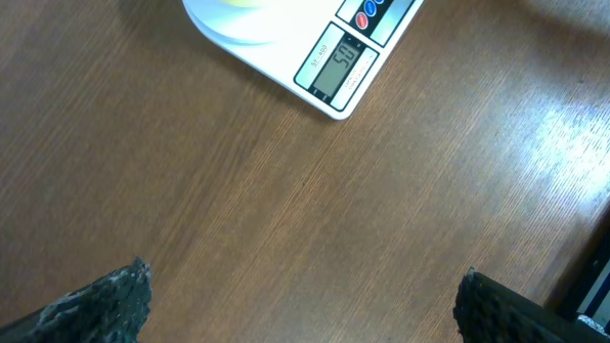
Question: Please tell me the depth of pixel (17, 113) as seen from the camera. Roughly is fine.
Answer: 14in

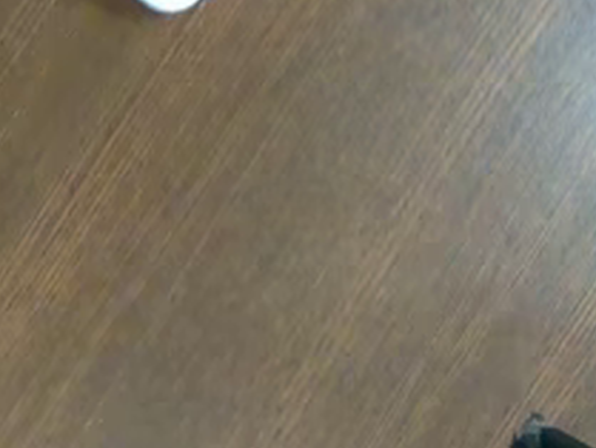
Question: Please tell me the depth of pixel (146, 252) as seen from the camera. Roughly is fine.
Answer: 13in

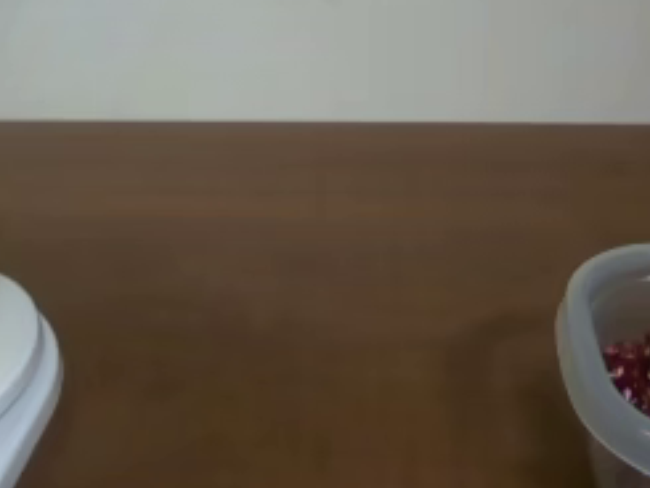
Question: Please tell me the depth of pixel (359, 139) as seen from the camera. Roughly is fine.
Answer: 24in

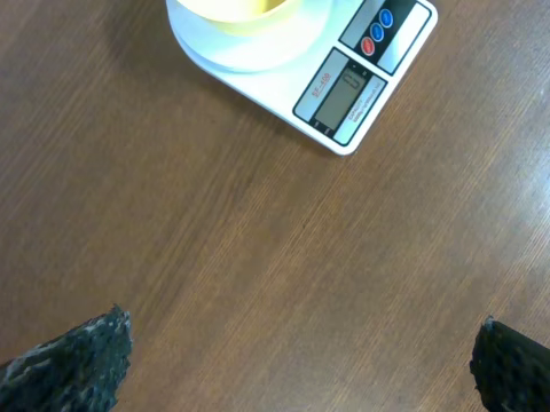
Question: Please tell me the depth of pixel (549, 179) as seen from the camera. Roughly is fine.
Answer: 12in

